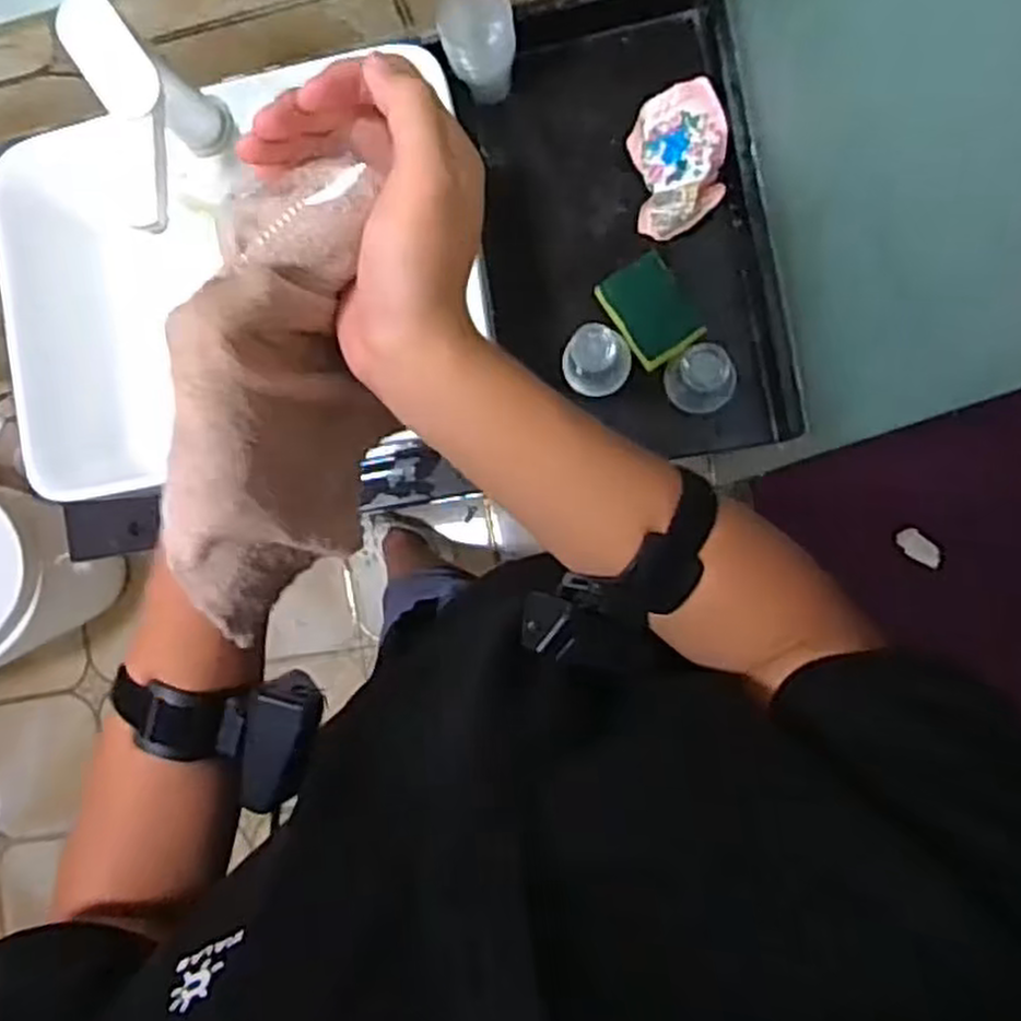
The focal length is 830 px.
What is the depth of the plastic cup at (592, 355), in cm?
81.4
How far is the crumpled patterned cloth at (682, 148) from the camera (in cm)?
81.5
